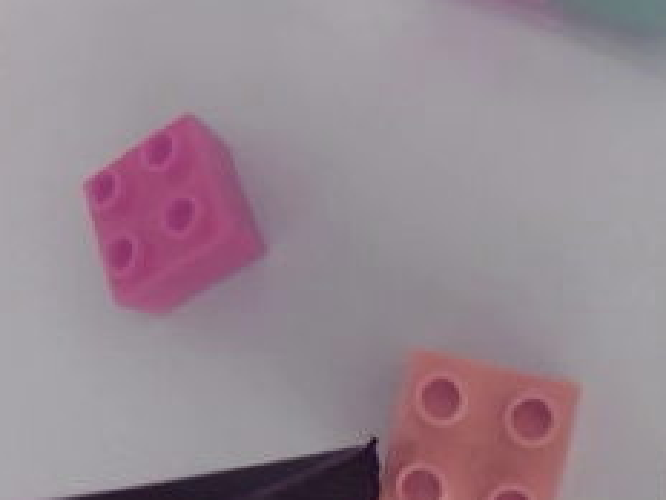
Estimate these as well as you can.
What distance is the surface at [179, 76] from the camera at? A rough figure will do. Spell it out. Answer: seventeen centimetres
Based on this photo, what's the distance between the surface at [635, 283] and the surface at [604, 93]? A rough figure will do. Spell it out. Answer: four centimetres
In three-dimensional space, how far apart are the surface at [27, 254] and the surface at [340, 441]? A rough figure will do. Spell it out. Answer: ten centimetres
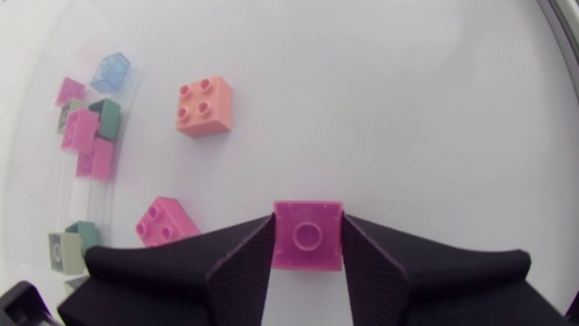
What distance is the surface at [219, 200] from the camera at? A rough figure will do. Spell it out. Answer: fifteen centimetres
Based on this photo, what's the distance between the surface at [325, 160] and the surface at [369, 109]? A rough figure will do. Spell it out. Answer: four centimetres
In three-dimensional space, how far apart are the surface at [219, 200] and the surface at [121, 182]? A rough figure will do. Spell it out. Answer: ten centimetres
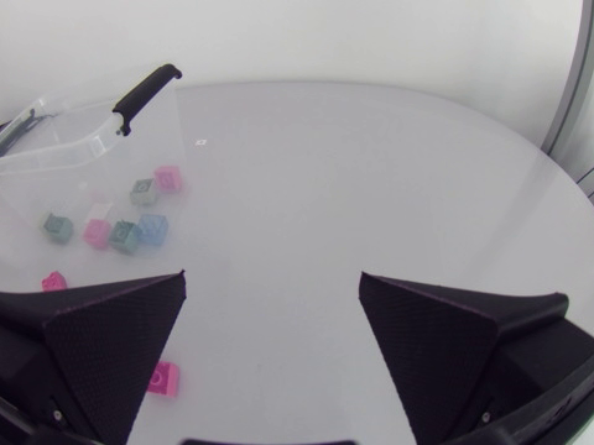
What distance is the surface at [477, 218] from the camera at? A rough figure will do. Spell it out. Answer: thirty-three centimetres
Based on this photo, what's the distance between the surface at [477, 218] and the surface at [110, 95]? A rough figure will do. Spell it out. Answer: fifty-three centimetres
In three-dimensional space, how far apart are the surface at [307, 166] and the surface at [490, 177]? A rough figure will do. Spell it out. Answer: thirty-one centimetres
